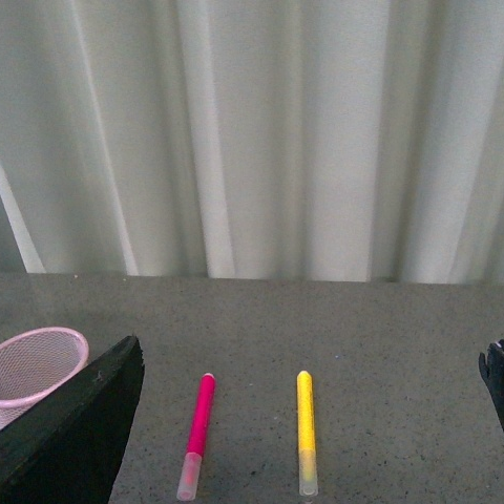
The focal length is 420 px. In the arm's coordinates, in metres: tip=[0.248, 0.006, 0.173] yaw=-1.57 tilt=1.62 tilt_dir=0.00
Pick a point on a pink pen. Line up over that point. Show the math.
Pink pen: at (187, 487)
Spot straight below the gripper: below the picture
Offset right in the picture ~ -0.086 m
Offset up in the picture ~ 0.141 m
Picture right, in the arm's axes = (cos(yaw), sin(yaw)) = (cos(-1.57), sin(-1.57)) = (0.001, -1.000)
Picture up, in the arm's axes = (-sin(yaw), cos(yaw)) = (1.000, 0.001)
Move = offset right * picture right + offset up * picture up = -0.086 * (0.001, -1.000) + 0.141 * (1.000, 0.001) = (0.141, 0.086) m
Target = tip + move = (0.248, 0.006) + (0.141, 0.086) = (0.389, 0.092) m
Length of the move = sqrt(0.141**2 + 0.086**2) = 0.165 m
Already lined up (within 0.02 m)? 0.165 >= 0.02, so no
